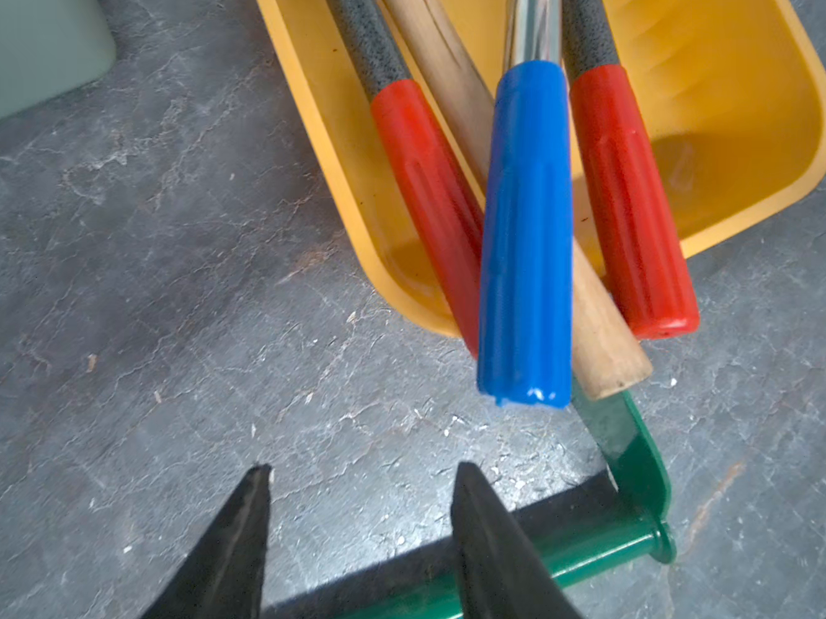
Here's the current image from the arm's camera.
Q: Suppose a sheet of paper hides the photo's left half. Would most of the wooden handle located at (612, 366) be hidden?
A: no
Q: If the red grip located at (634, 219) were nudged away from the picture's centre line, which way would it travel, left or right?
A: right
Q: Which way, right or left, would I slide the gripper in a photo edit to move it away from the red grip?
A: left
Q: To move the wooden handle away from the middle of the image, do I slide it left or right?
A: right
